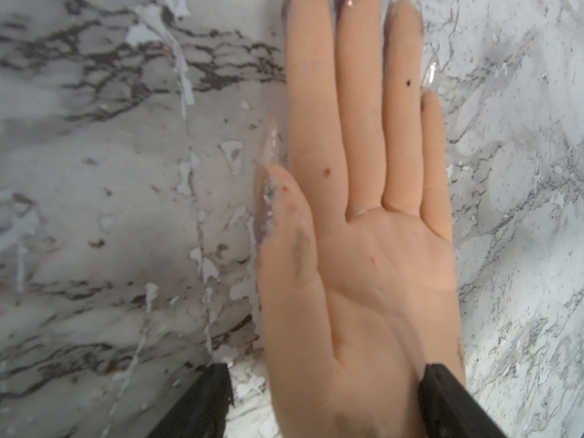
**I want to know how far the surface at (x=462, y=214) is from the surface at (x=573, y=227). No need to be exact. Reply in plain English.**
About 8 inches, straight-line.

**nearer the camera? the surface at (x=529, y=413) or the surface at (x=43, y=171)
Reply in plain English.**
Should be the surface at (x=43, y=171).

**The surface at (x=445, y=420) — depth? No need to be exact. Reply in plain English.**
That's 3 inches.

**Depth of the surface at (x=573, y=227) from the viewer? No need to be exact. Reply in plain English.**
I'd say 11 inches.

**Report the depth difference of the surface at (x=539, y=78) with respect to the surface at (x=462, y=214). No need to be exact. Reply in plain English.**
1 inch behind.

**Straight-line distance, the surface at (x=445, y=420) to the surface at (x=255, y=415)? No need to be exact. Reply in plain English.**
3 inches or so.

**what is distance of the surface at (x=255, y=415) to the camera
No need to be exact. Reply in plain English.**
Roughly 4 inches.

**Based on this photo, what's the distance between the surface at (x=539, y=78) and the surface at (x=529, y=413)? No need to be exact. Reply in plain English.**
My estimate is 11 inches.

